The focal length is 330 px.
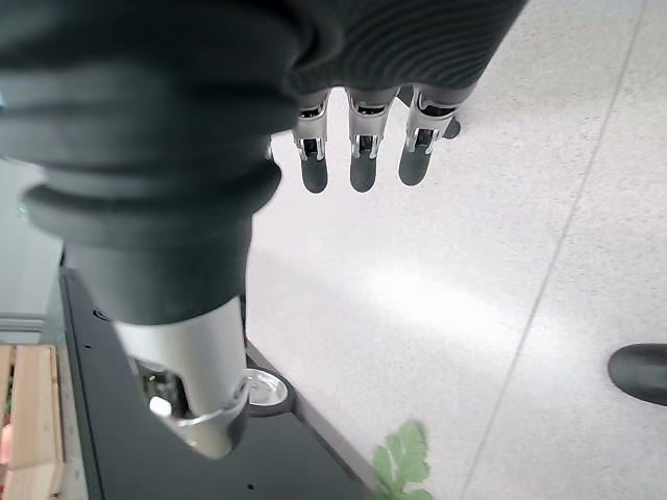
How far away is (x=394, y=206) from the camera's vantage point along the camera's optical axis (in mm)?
596

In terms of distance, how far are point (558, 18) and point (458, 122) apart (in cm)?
17.2

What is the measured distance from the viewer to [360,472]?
534mm

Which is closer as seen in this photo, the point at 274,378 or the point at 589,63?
the point at 589,63

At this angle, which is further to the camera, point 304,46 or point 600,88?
point 600,88

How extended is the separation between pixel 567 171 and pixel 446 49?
1.452ft

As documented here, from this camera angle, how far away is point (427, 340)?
1.647 feet

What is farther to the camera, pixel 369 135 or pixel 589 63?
pixel 589 63

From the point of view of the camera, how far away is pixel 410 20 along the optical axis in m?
0.07

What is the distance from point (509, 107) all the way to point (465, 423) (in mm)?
448

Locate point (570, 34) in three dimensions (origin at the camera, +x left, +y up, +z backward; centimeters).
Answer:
(-33.3, 30.3, -43.0)

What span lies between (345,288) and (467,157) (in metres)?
0.31

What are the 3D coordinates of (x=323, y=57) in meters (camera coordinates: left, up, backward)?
(-0.001, 0.043, -0.069)

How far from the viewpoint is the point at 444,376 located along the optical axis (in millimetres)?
474

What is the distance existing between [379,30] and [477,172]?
49.2cm

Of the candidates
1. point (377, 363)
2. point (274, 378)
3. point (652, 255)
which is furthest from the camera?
point (274, 378)

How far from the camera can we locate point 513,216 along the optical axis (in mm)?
448

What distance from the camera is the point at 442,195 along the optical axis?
530mm

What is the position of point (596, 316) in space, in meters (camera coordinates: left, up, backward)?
(-0.314, -0.059, -0.371)

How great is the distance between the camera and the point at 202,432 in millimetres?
77

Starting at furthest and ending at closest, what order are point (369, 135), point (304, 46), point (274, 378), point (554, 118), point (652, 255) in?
point (274, 378), point (554, 118), point (652, 255), point (369, 135), point (304, 46)

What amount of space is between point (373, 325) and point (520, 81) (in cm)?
42.8

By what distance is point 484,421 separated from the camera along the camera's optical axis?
429mm
